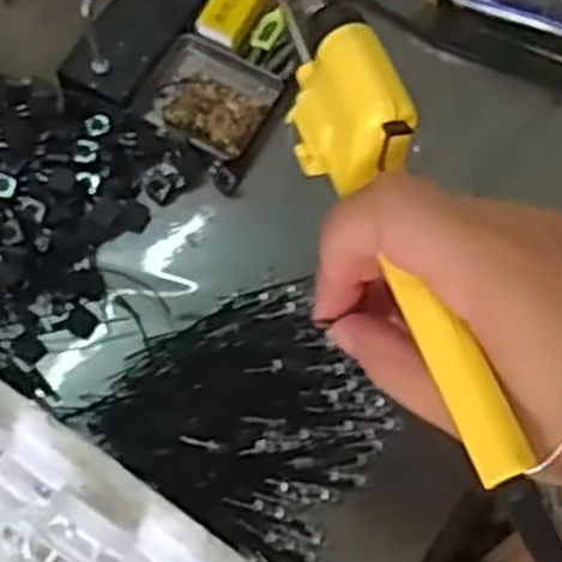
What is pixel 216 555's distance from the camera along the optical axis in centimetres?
35.5

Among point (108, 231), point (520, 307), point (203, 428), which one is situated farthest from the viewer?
point (108, 231)

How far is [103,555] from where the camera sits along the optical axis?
0.34 metres

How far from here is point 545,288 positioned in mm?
259

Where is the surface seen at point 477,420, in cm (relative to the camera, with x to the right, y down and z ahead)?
(5.6, 4.0, 26.3)

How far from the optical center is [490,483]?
0.26 m

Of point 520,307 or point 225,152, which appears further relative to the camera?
point 225,152

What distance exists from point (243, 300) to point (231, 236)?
35 mm

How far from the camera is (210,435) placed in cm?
40.0

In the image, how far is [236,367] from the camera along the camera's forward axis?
1.360ft

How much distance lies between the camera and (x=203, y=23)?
48.1 cm

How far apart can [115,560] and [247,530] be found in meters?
0.06

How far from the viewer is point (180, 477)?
0.40 m

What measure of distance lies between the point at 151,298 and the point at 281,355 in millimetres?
68

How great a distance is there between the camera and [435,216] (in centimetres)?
25.8

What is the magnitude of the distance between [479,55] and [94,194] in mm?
225

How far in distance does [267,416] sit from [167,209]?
0.390ft

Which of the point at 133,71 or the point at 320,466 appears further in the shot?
the point at 133,71

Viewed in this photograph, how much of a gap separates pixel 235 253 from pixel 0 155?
120 millimetres

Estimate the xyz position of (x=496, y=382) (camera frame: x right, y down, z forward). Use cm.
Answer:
(6.2, 2.9, 26.5)

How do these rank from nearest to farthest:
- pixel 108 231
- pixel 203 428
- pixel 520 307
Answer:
pixel 520 307, pixel 203 428, pixel 108 231

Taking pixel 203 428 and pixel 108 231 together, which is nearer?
pixel 203 428

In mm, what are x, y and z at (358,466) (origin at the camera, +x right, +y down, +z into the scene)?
(35, 82, 410)
